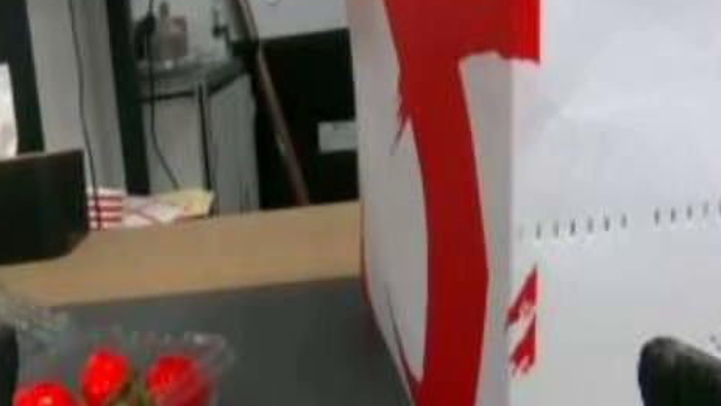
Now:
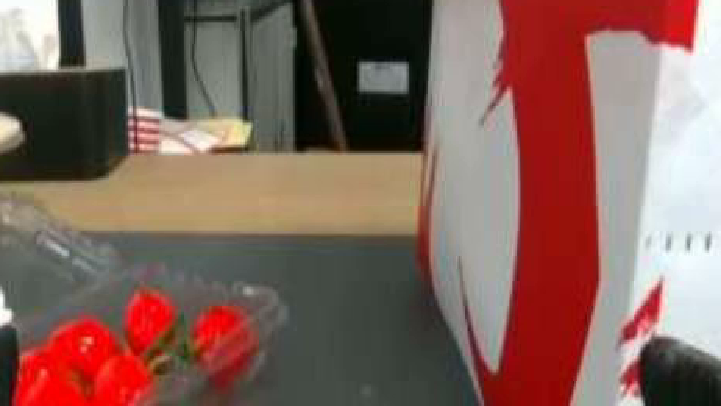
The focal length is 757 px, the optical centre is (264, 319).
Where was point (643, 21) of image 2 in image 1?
[498, 42]
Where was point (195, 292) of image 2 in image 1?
[148, 346]
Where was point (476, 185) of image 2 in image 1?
[394, 211]
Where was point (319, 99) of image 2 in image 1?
[281, 163]
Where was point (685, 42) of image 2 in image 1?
[533, 56]
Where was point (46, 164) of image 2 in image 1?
[6, 248]
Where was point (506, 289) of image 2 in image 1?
[424, 302]
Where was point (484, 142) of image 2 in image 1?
[395, 171]
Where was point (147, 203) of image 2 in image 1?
[105, 274]
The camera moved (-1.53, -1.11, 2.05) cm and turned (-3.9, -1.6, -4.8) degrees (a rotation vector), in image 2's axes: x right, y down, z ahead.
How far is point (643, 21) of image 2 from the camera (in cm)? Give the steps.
Same point in image 1: (498, 42)
Lens distortion: small, but non-square pixels can throw off triangulation
Estimated depth ≈ 17.5 cm
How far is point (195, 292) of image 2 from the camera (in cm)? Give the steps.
Same point in image 1: (148, 346)
Lens distortion: small
Without the rotation = (148, 346) rotated by (3.9, 1.6, 4.8) degrees = (170, 286)
Shift in x = 170 - 195 = -25 px
Pixels from centre = 170 - 264 = -94 px
Depth = (focal length · move right - pixels from centre · move ahead) / shift = (757 · (-1.53) - (-94) · 2.05) / (-25) = (-1158.21 - (-192.7)) / (-25) = -965.51 / (-25) = 38.6 cm
